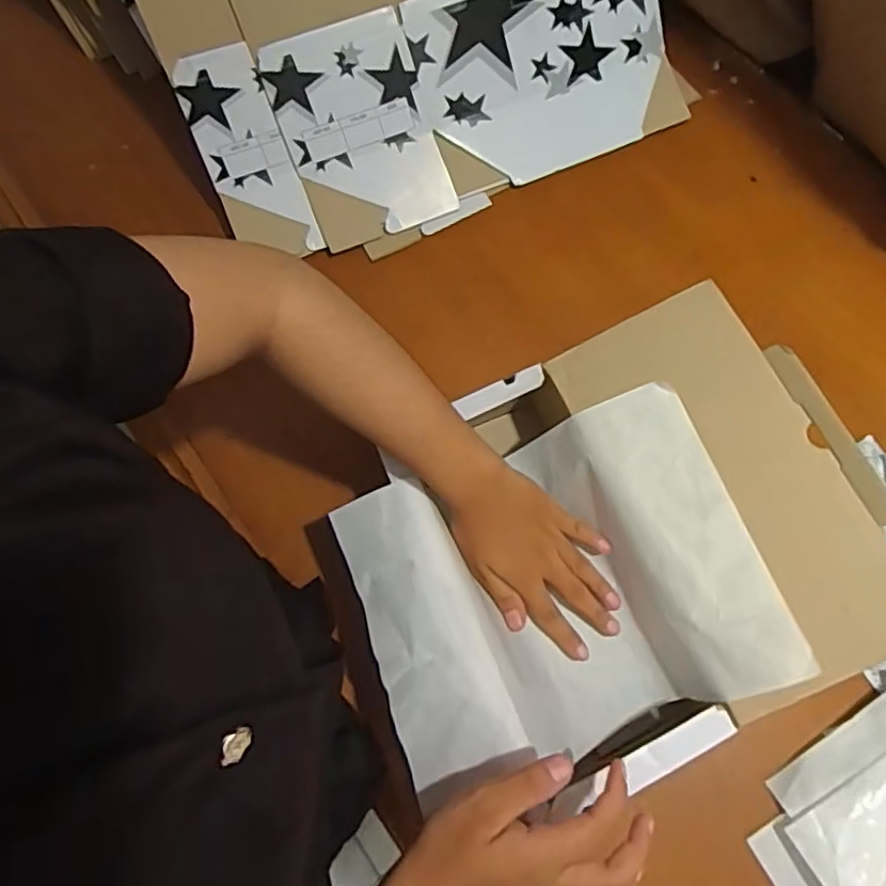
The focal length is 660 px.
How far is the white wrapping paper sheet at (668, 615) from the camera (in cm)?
46.8
